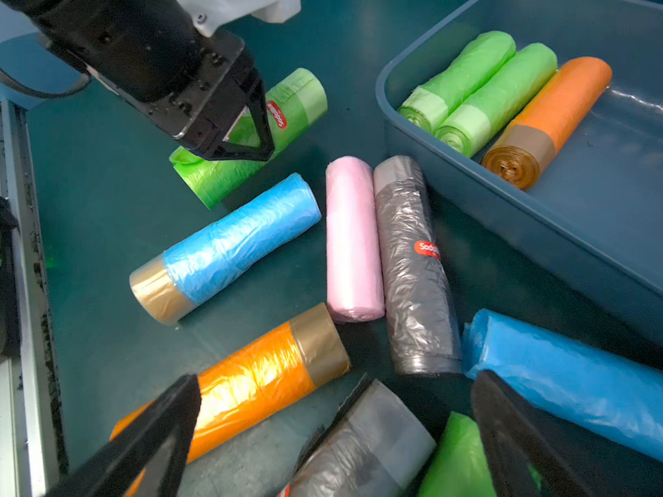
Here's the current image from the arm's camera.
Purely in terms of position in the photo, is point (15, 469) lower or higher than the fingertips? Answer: lower
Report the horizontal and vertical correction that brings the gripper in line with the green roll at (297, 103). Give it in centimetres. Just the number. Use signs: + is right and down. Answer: -2.9, -7.7
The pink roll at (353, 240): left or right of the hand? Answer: right
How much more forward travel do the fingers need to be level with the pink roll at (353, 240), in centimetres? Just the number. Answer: 13.1
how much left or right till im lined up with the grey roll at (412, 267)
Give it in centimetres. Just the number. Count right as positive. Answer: +5.6
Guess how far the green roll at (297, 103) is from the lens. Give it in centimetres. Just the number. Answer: 24.5
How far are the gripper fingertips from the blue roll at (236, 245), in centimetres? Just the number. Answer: 15.7
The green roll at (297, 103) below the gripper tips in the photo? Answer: no
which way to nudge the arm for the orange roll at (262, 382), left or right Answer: left
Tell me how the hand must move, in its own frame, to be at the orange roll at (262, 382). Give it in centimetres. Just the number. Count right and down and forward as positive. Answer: -4.3, +6.5, +5.6
